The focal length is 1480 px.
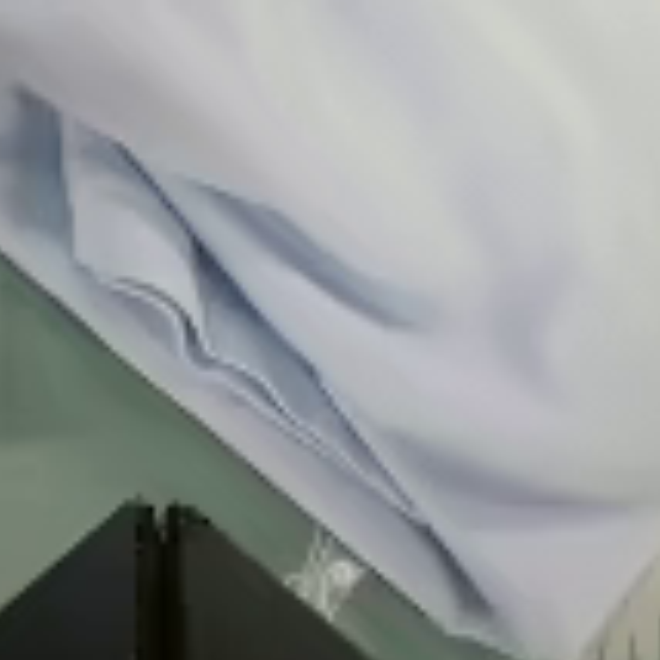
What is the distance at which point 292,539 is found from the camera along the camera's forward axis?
368 mm

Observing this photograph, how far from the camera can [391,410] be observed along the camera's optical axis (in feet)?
1.160

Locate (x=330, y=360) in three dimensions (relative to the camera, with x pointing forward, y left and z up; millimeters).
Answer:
(343, 0, -7)

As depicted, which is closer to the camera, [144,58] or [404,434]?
[144,58]

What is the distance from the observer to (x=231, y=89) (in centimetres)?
29.5

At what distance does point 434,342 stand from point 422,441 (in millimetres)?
28

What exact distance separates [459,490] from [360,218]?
90mm

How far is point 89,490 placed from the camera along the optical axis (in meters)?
0.322

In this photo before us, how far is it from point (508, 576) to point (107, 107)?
0.597 feet

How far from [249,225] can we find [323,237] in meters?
0.016

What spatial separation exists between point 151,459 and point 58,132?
0.255ft

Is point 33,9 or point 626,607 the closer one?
point 33,9

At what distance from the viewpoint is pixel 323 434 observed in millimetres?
365

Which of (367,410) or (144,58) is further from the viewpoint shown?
(367,410)

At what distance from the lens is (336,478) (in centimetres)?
37.5

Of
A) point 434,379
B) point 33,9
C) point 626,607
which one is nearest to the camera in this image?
point 33,9

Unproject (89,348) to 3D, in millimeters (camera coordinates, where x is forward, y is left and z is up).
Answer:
(318, 52, -4)

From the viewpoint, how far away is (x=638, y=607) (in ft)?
1.566

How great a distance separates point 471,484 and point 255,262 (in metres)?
0.090

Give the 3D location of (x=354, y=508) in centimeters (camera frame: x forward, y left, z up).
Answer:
(38.1, -0.6, -4.6)

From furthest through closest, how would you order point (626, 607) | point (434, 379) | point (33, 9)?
1. point (626, 607)
2. point (434, 379)
3. point (33, 9)

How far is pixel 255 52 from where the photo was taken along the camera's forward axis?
298 mm

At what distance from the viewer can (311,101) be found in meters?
0.309
